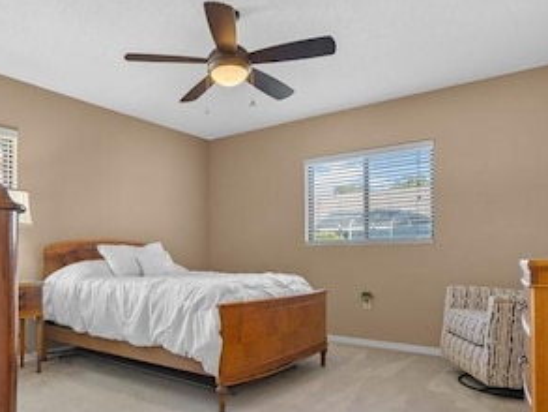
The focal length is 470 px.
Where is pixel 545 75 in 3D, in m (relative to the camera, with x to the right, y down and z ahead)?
(2.18, -1.02, 4.33)

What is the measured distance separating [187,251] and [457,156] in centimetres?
319

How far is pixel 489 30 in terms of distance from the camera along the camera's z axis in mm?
3652

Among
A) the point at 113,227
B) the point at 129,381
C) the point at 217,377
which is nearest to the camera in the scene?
the point at 217,377

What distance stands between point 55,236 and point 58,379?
150 centimetres

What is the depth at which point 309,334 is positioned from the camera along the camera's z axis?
361cm

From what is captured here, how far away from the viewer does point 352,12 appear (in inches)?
128

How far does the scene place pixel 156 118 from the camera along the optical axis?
5.38m

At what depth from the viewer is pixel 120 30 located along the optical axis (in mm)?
3310

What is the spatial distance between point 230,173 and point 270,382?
3.28 metres

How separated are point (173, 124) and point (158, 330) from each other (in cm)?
320

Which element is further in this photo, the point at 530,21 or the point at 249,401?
the point at 530,21

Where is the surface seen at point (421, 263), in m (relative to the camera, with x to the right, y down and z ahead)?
(1.38, 0.58, 4.70)

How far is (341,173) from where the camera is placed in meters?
5.33

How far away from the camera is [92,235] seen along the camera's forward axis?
4.65m

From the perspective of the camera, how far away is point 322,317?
3824mm

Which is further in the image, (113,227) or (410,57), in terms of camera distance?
(113,227)

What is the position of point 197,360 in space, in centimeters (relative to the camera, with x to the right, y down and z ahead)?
(-49, 96, 280)

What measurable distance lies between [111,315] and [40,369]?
2.92 feet

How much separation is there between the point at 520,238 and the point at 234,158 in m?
3.27

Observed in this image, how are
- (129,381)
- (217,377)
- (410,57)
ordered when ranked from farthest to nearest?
(410,57) > (129,381) > (217,377)

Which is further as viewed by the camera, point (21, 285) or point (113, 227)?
point (113, 227)

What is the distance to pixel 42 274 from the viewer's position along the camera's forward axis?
13.5 feet
